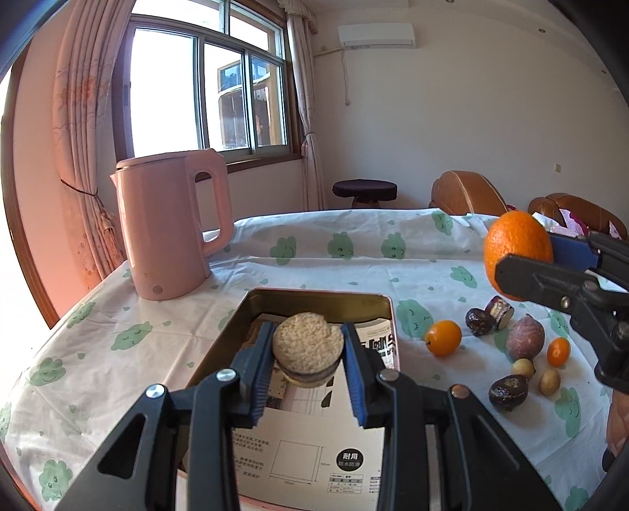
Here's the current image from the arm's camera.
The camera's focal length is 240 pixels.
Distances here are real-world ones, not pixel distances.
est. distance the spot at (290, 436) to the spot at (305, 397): 3.9 cm
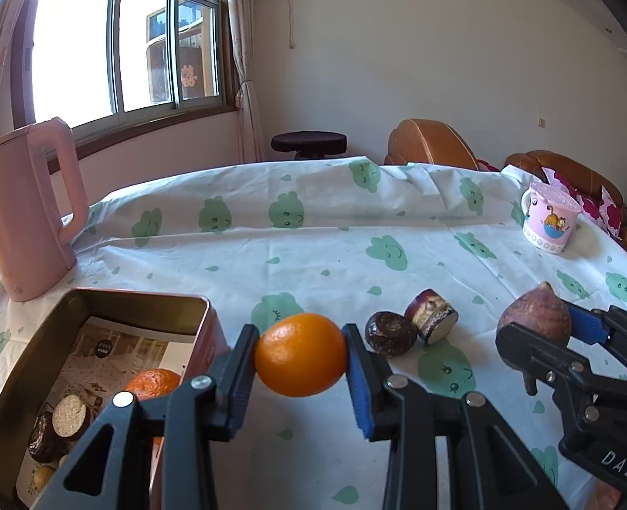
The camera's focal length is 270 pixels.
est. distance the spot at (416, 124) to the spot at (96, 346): 155.8 cm
